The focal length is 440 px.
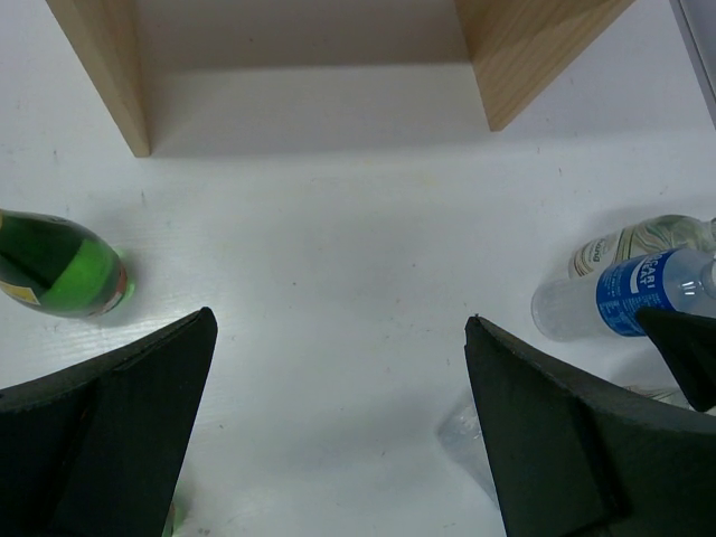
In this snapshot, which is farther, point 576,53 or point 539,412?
point 576,53

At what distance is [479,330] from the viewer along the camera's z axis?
5.28 inches

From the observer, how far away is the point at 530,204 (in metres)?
0.501

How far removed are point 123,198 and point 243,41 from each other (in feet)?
0.691

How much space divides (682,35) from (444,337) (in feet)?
1.931

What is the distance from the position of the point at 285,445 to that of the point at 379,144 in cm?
31.8

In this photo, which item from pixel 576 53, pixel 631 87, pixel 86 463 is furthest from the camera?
pixel 631 87

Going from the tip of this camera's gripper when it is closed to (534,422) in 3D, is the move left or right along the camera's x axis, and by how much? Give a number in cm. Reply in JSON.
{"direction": "right", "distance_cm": 4.4}

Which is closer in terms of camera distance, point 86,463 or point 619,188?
point 86,463

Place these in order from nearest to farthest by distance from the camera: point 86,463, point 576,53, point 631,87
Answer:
point 86,463, point 576,53, point 631,87

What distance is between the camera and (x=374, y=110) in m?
0.482

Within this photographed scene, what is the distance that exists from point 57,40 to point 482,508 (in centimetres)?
61.1

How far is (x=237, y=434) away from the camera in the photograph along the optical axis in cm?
38.3

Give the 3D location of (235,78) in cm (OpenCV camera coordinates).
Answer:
(-12.6, -20.1, 45.4)

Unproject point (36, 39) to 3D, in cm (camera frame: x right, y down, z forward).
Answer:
(-30.8, -22.3, 41.7)

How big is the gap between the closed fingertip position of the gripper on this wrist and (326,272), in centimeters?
28.4

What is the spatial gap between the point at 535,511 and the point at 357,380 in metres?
0.331

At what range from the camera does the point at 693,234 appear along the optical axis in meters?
0.363

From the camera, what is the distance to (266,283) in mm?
417

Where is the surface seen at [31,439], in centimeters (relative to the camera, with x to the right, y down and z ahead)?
(-5.0, 2.6, 6.7)

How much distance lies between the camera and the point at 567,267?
0.494m

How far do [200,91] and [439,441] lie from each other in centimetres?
42.1

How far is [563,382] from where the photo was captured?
0.089 meters

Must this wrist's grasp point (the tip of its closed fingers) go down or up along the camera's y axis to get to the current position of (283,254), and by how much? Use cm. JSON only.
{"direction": "up", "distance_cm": 3.4}

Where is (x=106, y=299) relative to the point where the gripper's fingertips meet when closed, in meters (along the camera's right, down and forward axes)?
(-0.193, 0.005, 0.196)

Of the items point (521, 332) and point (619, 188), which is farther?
point (619, 188)

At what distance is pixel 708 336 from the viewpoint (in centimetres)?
28.4
